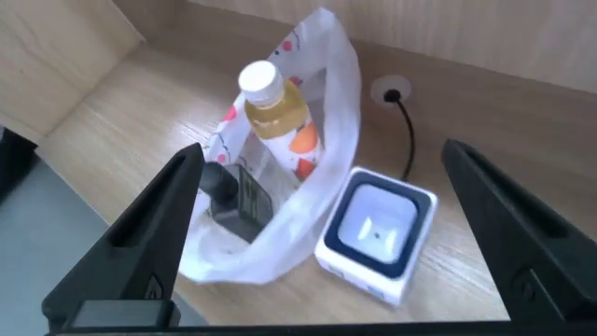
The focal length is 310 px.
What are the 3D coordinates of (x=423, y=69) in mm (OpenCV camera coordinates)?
(180, -137, 431)

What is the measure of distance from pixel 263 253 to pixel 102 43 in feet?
1.96

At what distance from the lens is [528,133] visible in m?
0.34

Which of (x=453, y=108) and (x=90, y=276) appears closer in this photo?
(x=90, y=276)

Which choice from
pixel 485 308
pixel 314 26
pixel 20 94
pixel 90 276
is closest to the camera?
pixel 90 276

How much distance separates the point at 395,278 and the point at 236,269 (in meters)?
0.15

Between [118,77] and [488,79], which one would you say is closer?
[488,79]

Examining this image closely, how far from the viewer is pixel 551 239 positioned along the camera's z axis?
7.3 cm

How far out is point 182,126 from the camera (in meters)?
0.51

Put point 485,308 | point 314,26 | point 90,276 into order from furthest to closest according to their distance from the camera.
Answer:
point 314,26
point 485,308
point 90,276

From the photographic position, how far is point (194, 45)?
0.62 m

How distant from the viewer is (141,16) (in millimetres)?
638

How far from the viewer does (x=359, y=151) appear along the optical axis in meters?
0.39

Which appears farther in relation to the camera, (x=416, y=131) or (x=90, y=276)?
(x=416, y=131)

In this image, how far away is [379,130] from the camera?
40.4 cm

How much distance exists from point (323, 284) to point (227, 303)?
0.370 feet

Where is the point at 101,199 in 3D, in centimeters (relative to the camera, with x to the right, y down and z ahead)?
(-31.0, 5.3, 47.8)

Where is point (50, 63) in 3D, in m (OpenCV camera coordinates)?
(-0.468, -0.195, 0.573)

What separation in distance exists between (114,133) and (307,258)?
1.426ft

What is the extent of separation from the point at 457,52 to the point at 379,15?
11.6cm

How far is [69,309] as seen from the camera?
0.199 feet

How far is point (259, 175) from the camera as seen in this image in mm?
409

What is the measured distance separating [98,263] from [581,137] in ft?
1.45
